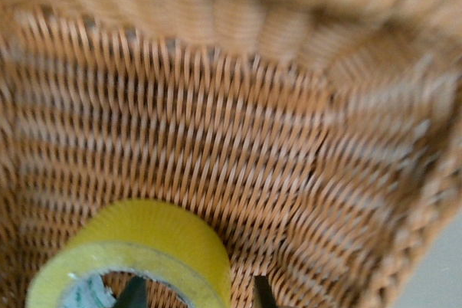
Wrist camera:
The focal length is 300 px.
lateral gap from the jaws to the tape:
2.1 cm to the left.
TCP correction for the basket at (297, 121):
5.3 cm to the right, 9.2 cm up.
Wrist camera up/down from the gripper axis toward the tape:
Up.
